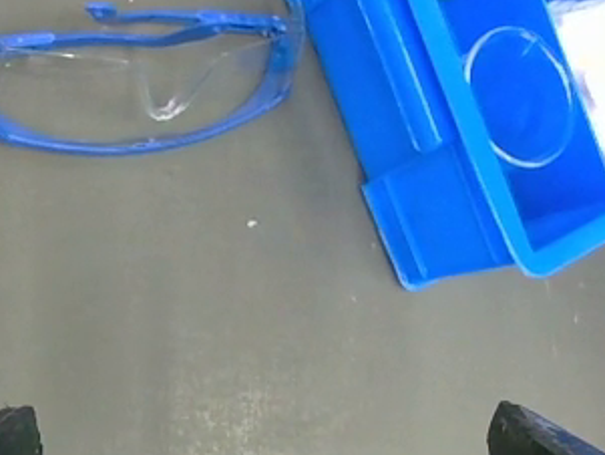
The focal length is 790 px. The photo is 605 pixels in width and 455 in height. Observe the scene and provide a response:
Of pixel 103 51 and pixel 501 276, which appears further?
pixel 501 276

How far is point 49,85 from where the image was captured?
31.3 centimetres

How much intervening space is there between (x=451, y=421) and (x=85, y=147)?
0.212 m

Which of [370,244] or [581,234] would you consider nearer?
[581,234]

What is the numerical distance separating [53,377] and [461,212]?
0.575 ft

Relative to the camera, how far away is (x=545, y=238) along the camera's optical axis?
1.074ft

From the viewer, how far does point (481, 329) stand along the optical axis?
15.62 inches

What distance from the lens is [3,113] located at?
30.2cm

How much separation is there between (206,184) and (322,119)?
68 mm

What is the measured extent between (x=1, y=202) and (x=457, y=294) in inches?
8.62

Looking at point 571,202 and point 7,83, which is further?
point 571,202

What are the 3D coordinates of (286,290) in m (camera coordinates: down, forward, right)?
(0.028, 0.348, -0.007)

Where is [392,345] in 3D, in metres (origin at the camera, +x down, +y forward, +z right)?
(0.056, 0.370, 0.042)

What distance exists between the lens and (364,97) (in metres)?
0.353

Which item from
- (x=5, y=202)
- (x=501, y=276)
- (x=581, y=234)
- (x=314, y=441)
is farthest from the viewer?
(x=501, y=276)

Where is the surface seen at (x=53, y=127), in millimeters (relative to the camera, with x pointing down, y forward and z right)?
(-39, 311, -98)

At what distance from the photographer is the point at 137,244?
31.8 cm

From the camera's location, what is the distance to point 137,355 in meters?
0.310

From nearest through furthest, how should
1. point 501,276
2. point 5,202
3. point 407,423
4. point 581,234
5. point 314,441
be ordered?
point 5,202
point 581,234
point 314,441
point 407,423
point 501,276

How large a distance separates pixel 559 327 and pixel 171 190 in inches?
8.81

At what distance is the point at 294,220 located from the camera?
356mm

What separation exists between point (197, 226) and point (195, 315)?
3.7 cm

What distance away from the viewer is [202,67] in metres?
0.347
